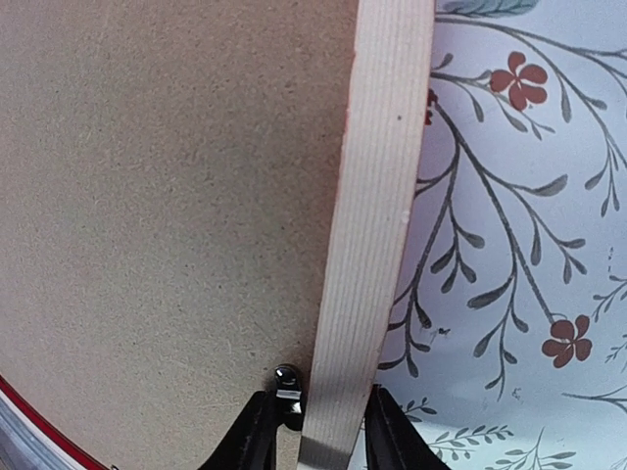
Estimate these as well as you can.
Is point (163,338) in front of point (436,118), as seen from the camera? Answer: No.
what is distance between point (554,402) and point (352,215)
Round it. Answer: About 4 in, straight-line.
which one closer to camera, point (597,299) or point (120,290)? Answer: That would be point (597,299).
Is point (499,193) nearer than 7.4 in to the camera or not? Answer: Yes.
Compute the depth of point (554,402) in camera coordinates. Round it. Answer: 3 in or so.
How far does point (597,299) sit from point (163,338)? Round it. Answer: I get 6 in.
